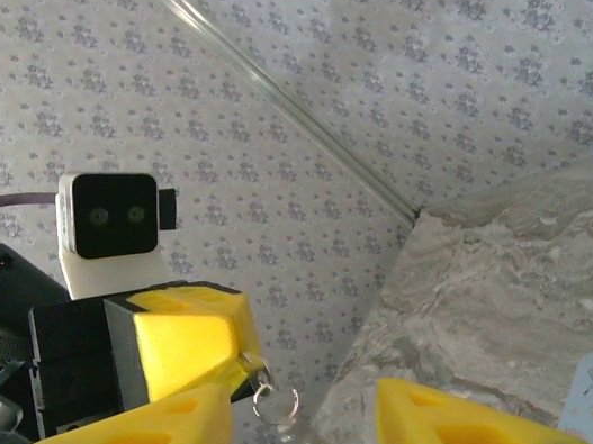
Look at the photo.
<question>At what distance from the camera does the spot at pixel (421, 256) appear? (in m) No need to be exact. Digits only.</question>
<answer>0.86</answer>
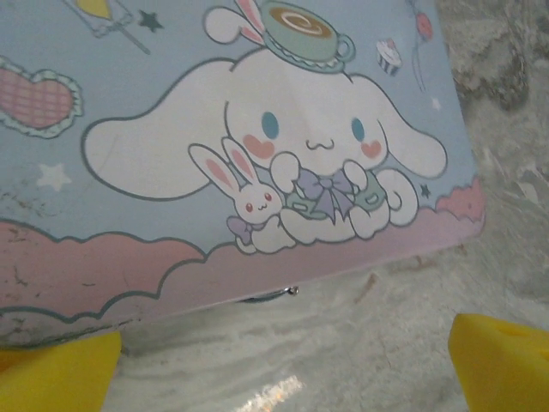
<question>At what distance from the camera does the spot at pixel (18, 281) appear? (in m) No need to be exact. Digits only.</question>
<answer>0.06</answer>
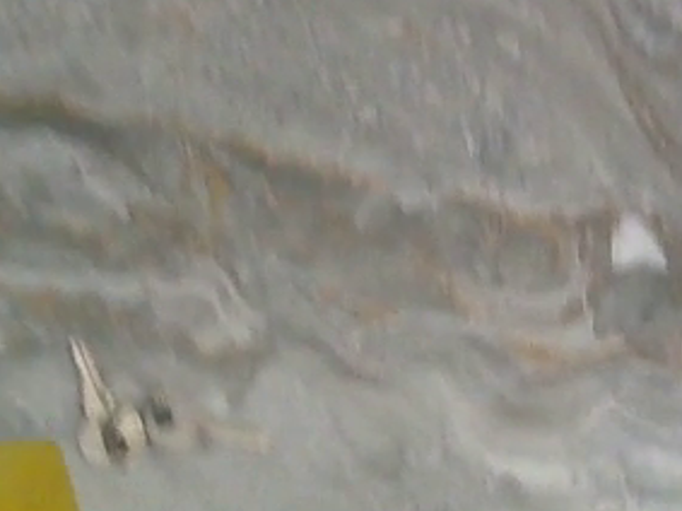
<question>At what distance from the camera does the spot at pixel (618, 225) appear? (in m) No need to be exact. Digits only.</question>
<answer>0.29</answer>
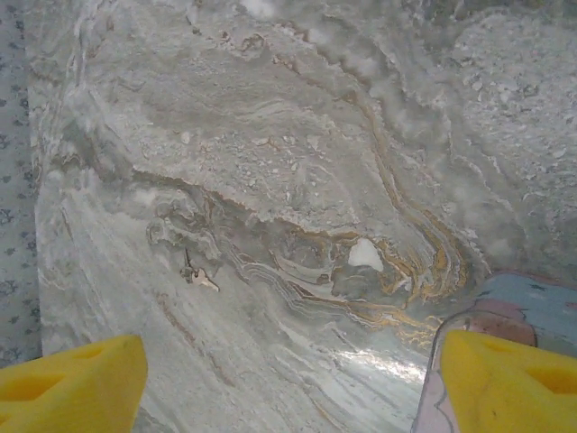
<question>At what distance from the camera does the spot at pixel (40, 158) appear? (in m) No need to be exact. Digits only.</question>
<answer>0.49</answer>
